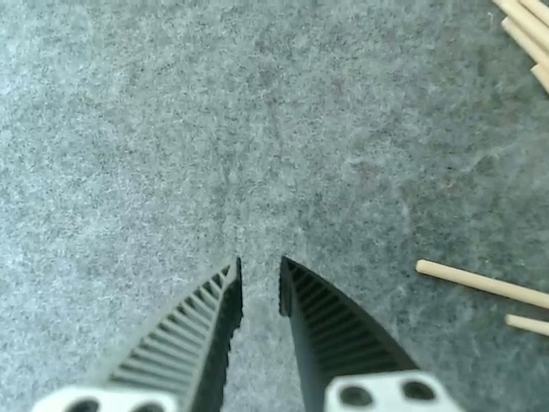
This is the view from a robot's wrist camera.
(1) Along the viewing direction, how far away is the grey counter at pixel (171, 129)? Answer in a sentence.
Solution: From the viewpoint of this photo, the grey counter at pixel (171, 129) is 7.7 inches away.
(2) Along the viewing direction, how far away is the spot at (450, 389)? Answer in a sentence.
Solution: From the viewpoint of this photo, the spot at (450, 389) is 6.3 inches away.
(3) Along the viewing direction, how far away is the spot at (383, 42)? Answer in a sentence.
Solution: From the viewpoint of this photo, the spot at (383, 42) is 7.3 inches away.
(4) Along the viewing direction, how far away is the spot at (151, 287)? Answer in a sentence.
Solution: From the viewpoint of this photo, the spot at (151, 287) is 7.3 inches away.
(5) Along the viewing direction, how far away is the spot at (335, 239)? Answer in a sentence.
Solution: From the viewpoint of this photo, the spot at (335, 239) is 6.9 inches away.
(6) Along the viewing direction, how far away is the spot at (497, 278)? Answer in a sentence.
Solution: From the viewpoint of this photo, the spot at (497, 278) is 6.4 inches away.
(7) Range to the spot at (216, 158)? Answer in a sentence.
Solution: In this image, the depth of the spot at (216, 158) is roughly 7.5 inches.
